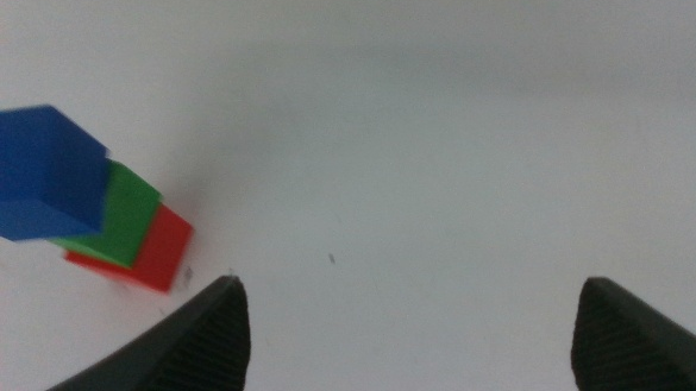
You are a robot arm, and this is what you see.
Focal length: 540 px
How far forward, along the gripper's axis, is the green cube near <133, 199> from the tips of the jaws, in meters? 0.193
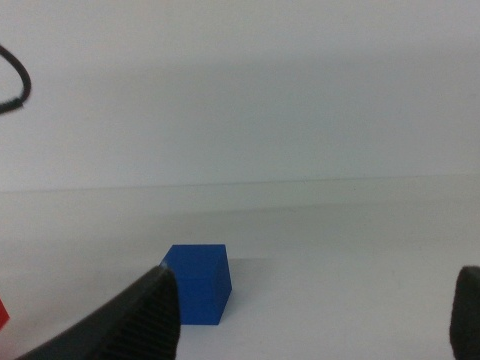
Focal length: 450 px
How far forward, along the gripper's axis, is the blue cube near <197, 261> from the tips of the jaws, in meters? 0.242
